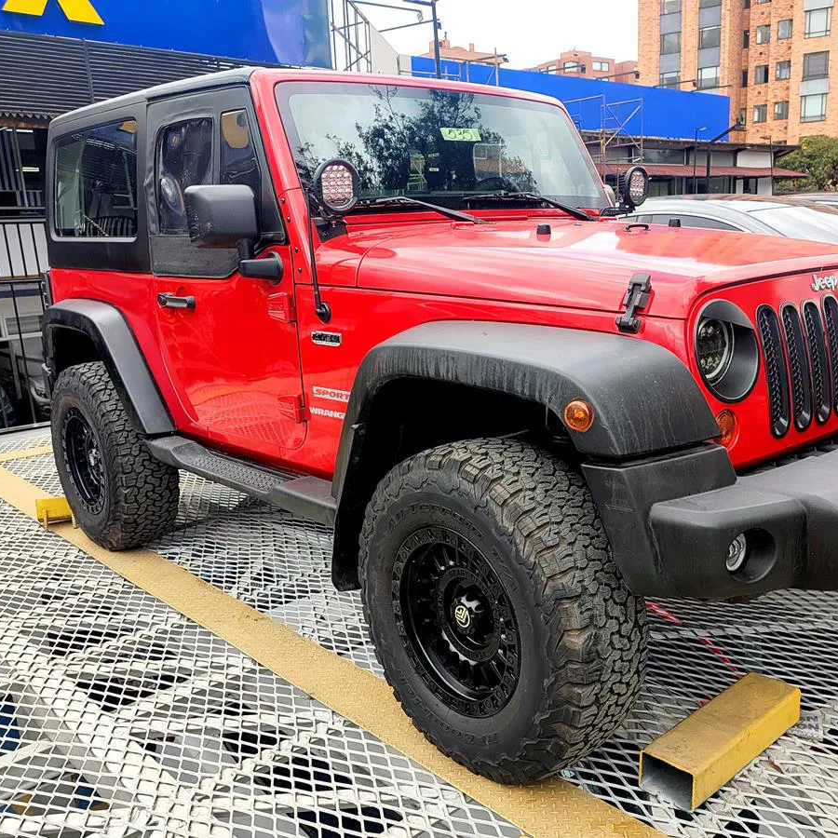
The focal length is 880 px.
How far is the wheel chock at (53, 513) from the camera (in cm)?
417.6
